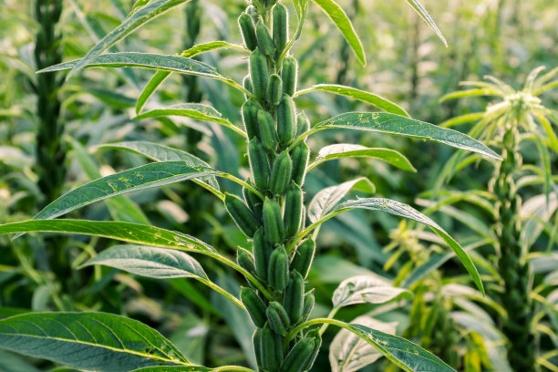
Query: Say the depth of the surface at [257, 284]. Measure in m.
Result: 0.399m.
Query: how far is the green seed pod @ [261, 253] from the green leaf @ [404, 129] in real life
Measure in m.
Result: 0.097m.
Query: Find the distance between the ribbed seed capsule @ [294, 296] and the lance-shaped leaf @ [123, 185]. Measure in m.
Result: 0.106m.
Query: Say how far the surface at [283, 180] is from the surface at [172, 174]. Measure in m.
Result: 0.056m.
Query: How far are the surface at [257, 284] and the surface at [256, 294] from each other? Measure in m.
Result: 0.017m.
